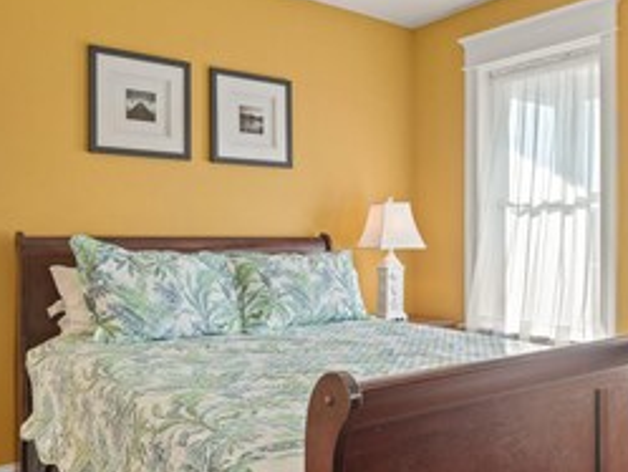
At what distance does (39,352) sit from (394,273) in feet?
6.45

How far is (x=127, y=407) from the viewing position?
1.93m

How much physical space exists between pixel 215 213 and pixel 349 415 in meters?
2.62

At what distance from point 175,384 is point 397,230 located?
2158 mm

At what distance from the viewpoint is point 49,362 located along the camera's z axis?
2.68m

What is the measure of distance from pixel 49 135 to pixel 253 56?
1.19 metres

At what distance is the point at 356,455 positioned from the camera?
120cm

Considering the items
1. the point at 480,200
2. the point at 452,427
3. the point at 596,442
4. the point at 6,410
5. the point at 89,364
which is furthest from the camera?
the point at 480,200

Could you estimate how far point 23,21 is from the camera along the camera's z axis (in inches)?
122

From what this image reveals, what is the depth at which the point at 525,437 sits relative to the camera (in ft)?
4.90

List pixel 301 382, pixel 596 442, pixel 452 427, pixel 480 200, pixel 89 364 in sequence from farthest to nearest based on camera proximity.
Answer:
pixel 480 200 > pixel 89 364 > pixel 301 382 > pixel 596 442 > pixel 452 427

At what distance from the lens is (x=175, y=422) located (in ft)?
5.53

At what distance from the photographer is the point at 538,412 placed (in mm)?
1521

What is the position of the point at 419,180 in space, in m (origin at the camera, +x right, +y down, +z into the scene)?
(0.73, -0.37, 4.52)

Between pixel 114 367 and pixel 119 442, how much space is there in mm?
348

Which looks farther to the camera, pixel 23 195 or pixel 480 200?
pixel 480 200

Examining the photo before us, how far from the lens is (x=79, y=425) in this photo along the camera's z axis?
2290 mm

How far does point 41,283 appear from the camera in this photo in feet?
9.89

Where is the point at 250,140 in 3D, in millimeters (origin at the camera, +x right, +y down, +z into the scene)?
(-336, -522, 3749)

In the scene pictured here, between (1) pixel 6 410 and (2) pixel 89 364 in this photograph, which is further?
(1) pixel 6 410

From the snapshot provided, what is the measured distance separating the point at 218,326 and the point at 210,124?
121cm

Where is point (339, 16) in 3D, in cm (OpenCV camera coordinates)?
(17, -134, 416)

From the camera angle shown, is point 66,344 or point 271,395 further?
point 66,344
